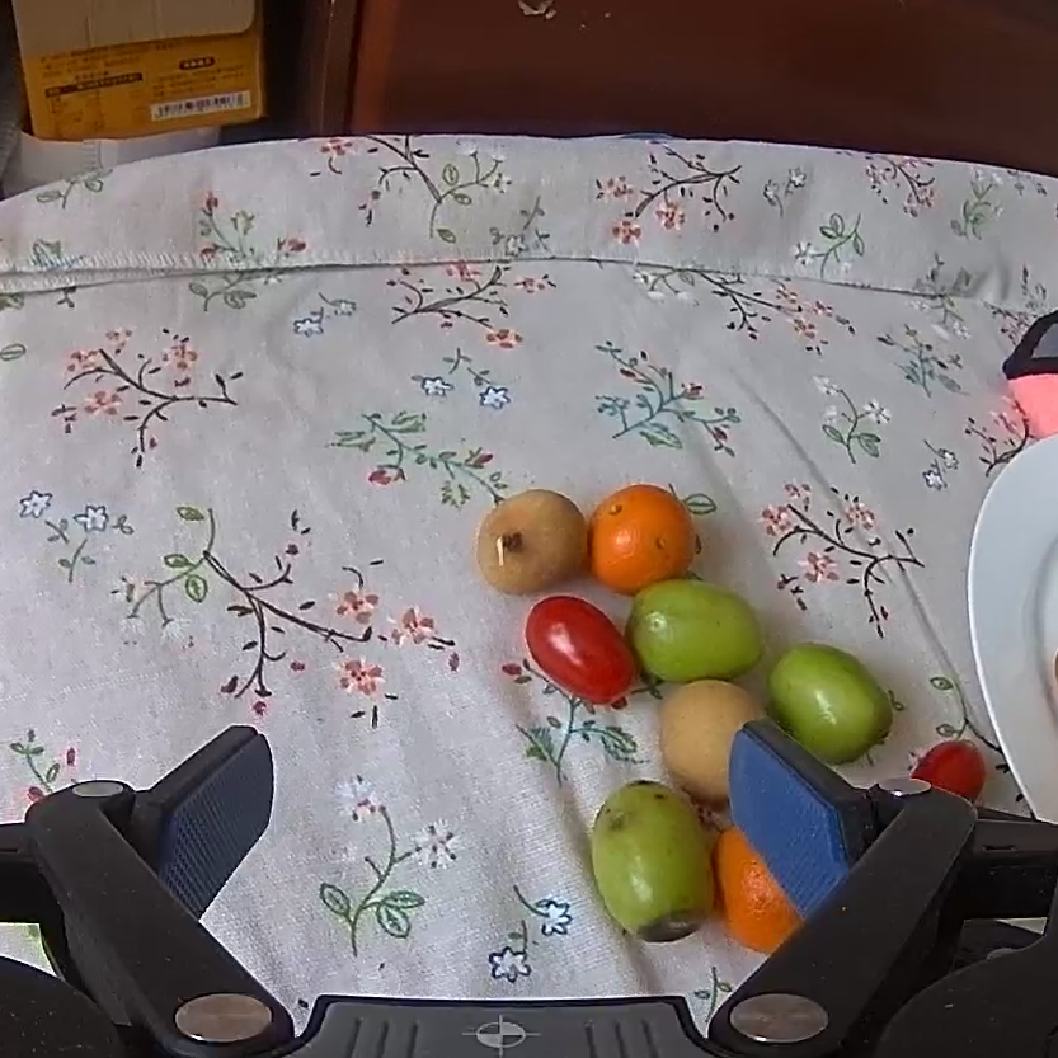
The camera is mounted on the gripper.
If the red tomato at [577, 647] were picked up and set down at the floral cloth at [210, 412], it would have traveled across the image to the left.
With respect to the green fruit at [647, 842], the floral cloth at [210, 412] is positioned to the left in the frame.
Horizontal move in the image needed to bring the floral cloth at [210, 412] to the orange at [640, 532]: right.
